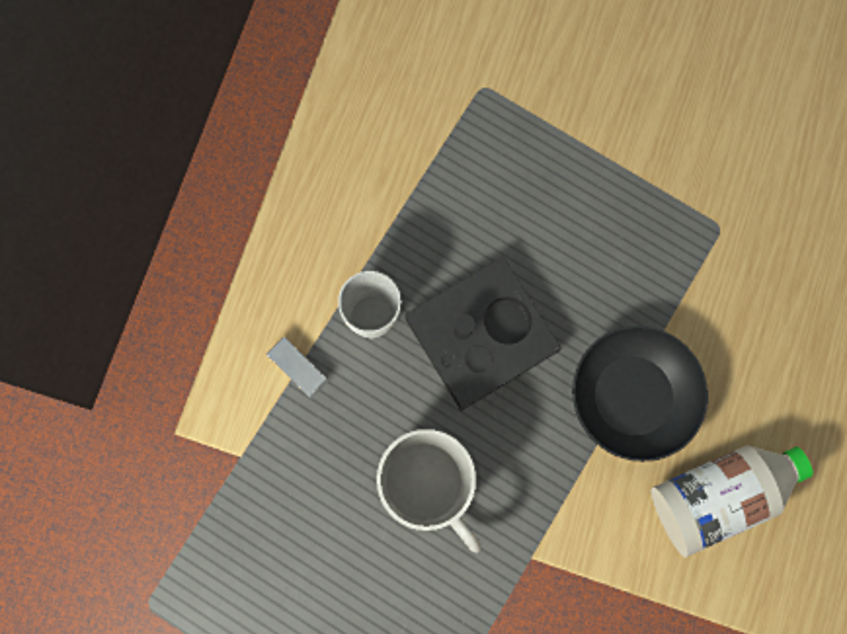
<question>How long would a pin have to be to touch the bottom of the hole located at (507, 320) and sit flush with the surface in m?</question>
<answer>Approximately 0.019 m</answer>
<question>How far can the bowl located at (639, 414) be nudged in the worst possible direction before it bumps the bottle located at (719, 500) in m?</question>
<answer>Approximately 0.019 m</answer>
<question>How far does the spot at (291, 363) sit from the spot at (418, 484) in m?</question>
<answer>Approximately 0.164 m</answer>
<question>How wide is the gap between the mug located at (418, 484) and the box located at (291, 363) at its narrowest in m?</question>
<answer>Approximately 0.090 m</answer>
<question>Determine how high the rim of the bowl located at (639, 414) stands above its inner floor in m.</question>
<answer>Approximately 0.030 m</answer>
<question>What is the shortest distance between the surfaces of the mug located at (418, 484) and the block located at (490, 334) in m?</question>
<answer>Approximately 0.034 m</answer>
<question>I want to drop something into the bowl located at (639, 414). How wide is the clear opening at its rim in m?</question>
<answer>Approximately 0.121 m</answer>
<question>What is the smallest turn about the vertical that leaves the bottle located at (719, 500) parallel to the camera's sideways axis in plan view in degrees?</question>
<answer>Approximately 23 deg</answer>
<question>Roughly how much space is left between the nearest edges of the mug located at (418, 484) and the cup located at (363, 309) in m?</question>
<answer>Approximately 0.094 m</answer>
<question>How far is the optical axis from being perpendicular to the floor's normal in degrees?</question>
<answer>Approximately 81 deg</answer>
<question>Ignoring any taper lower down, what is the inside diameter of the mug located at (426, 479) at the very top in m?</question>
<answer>Approximately 0.078 m</answer>
